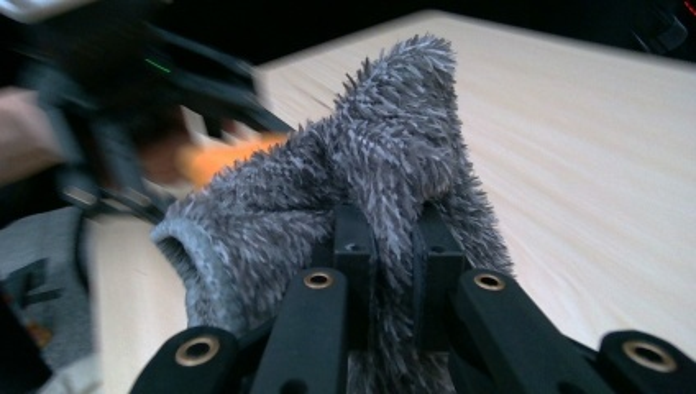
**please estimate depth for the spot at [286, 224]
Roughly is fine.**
9 cm

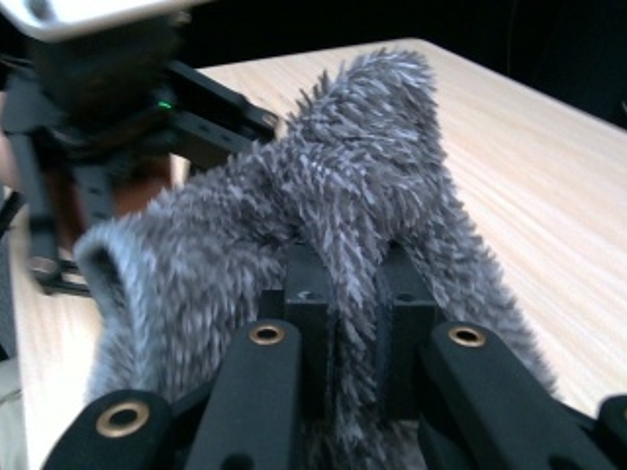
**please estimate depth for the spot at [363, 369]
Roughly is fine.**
8 cm

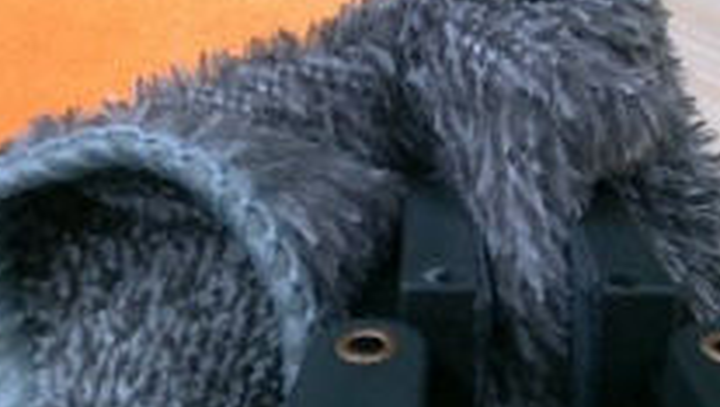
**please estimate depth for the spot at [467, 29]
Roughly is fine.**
9 cm

